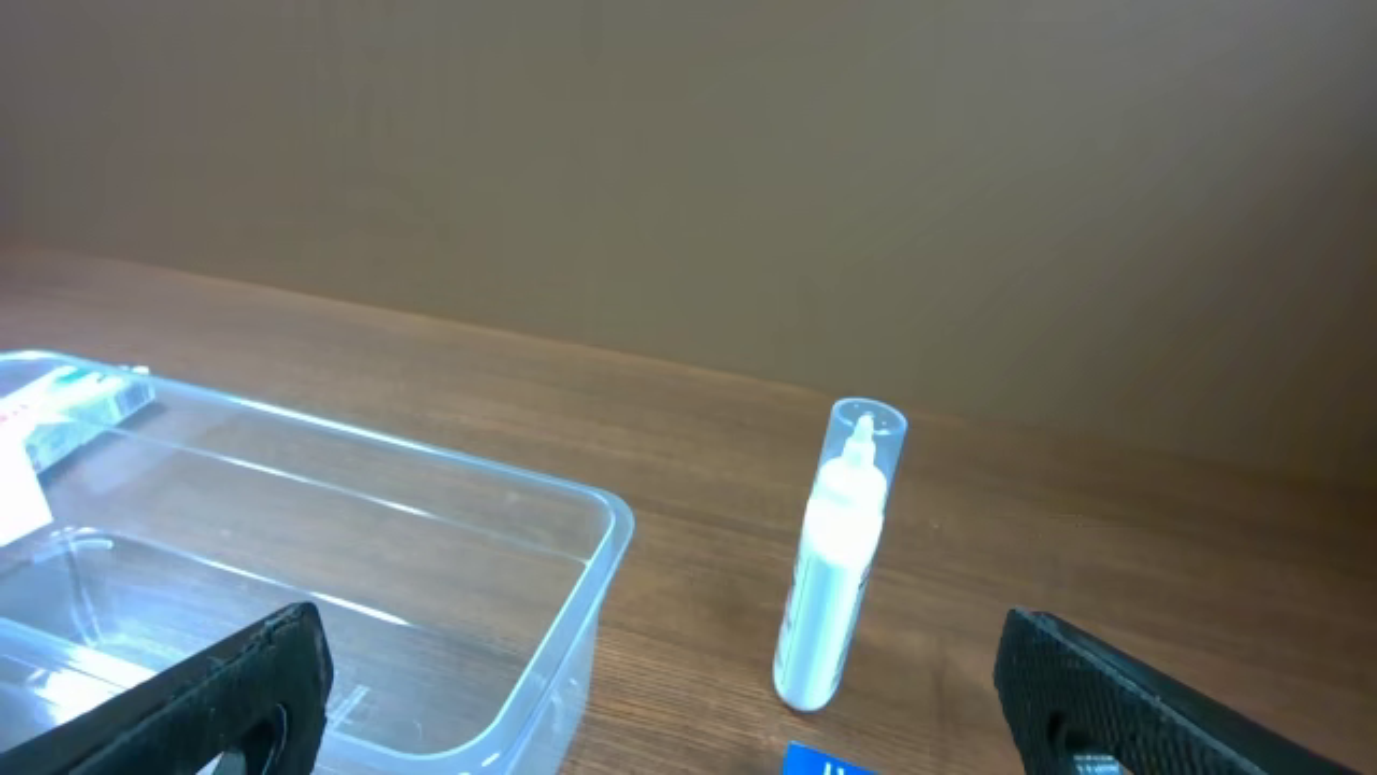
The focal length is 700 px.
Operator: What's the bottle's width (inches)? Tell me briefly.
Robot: 1.1 inches
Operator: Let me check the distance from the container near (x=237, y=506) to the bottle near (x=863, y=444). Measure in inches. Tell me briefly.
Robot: Roughly 13.6 inches in a straight line.
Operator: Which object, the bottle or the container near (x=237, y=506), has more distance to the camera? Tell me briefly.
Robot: That would be the container.
